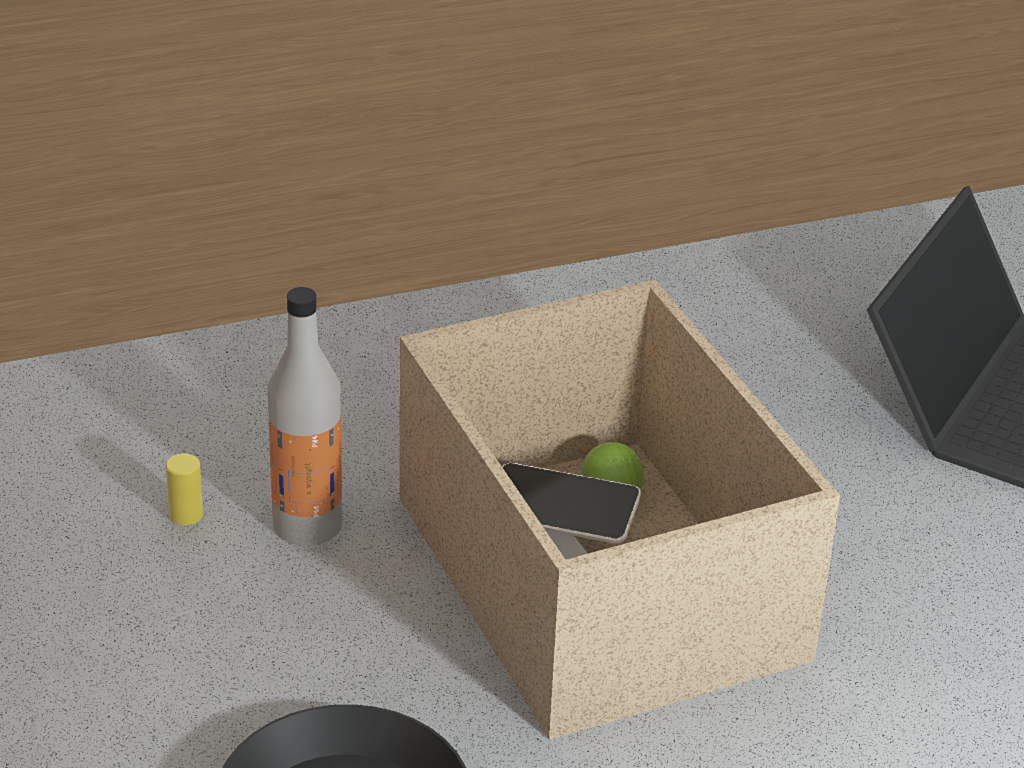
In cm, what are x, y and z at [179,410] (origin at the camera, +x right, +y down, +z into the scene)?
(-38.5, 3.1, 266.9)

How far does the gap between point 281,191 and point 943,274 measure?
72.47 inches

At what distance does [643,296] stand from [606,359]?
0.277ft

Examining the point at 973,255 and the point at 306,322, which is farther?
the point at 973,255

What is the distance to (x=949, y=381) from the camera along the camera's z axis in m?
2.684

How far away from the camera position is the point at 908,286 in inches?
104.16

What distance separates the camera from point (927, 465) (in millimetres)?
2632

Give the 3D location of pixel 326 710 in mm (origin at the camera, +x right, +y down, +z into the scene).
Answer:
(-179, 315, 2225)

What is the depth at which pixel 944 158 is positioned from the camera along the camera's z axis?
4.455 m

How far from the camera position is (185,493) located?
2.477m

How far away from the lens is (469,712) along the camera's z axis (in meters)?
2.289

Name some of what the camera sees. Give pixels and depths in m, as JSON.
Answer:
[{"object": "phone", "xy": [577, 502], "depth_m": 2.469}]

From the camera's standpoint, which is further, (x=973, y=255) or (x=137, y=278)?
(x=137, y=278)

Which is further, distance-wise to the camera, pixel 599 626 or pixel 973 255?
pixel 973 255

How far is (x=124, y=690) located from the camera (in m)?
2.298

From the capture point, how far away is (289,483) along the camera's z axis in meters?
2.436

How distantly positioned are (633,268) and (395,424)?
0.445m

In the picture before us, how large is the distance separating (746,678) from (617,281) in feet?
2.383
